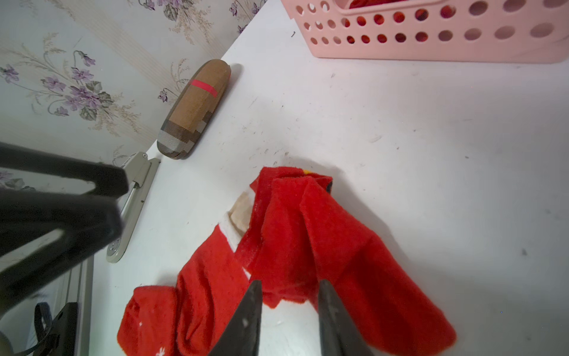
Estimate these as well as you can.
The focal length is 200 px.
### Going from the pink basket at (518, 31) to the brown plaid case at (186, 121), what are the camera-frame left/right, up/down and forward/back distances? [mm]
left: 270, down: 5 and forward: 166

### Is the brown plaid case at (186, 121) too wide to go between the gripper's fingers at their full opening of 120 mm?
No

